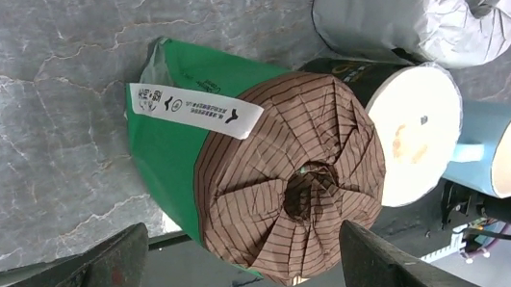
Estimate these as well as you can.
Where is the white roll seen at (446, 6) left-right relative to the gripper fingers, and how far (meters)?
From here, 0.123 meters right.
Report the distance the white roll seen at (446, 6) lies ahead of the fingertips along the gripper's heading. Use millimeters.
145 millimeters more.
